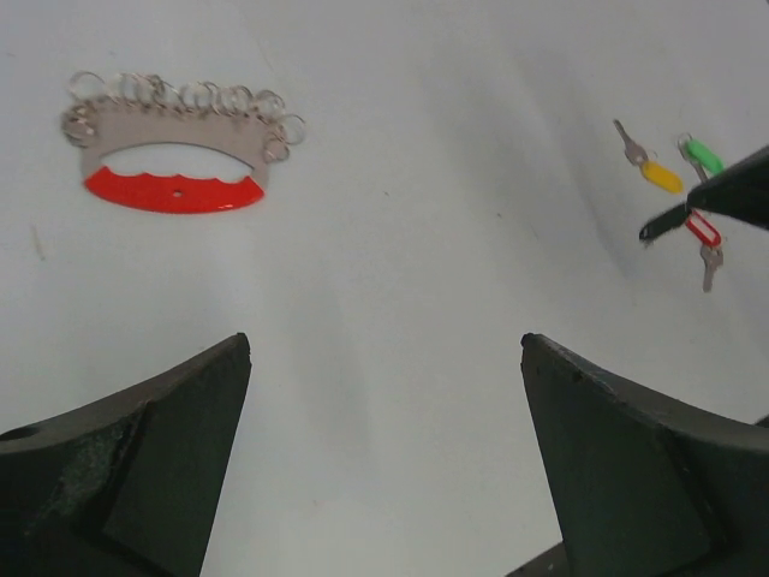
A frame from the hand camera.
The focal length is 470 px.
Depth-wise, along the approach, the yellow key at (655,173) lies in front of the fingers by 0.302m.
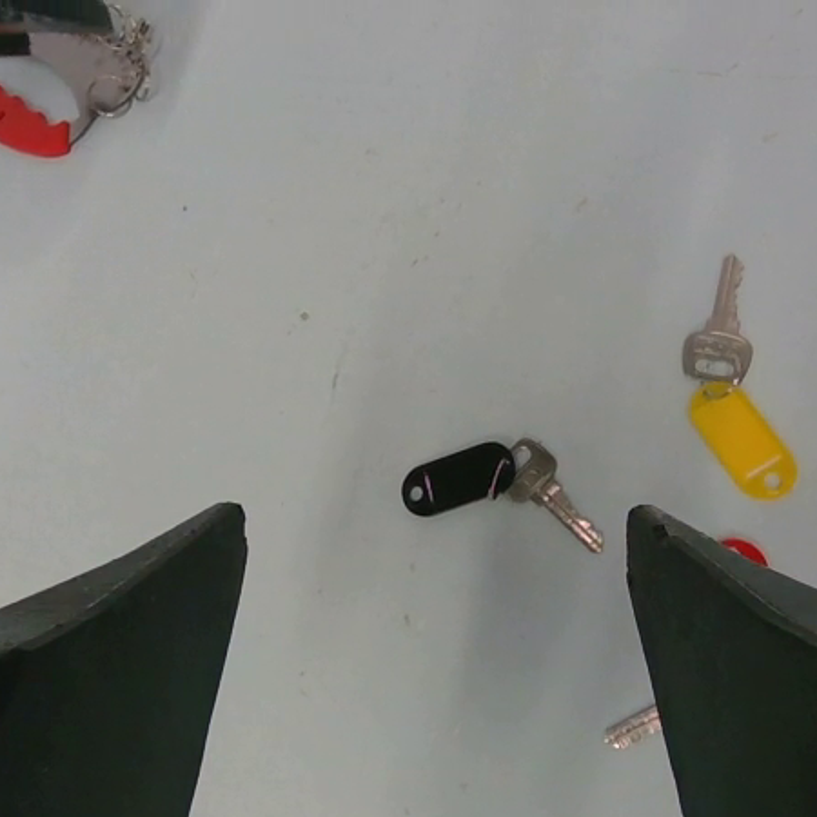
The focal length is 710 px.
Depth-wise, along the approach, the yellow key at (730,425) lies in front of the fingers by 0.088m.
